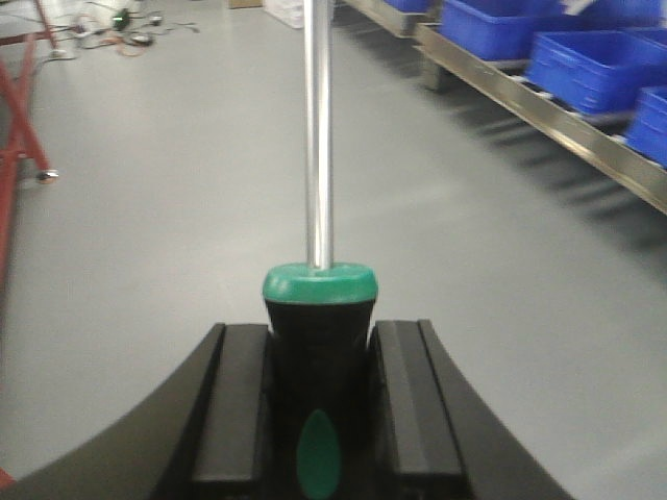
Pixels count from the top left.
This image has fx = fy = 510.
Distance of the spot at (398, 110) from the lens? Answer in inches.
95.4 in.
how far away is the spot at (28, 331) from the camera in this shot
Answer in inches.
59.4 in.
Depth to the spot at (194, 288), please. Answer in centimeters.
161.6 cm.
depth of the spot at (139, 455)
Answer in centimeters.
7.3 cm.
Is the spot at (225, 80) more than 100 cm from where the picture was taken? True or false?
True.
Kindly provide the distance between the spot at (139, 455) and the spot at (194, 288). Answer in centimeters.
159.6 cm.
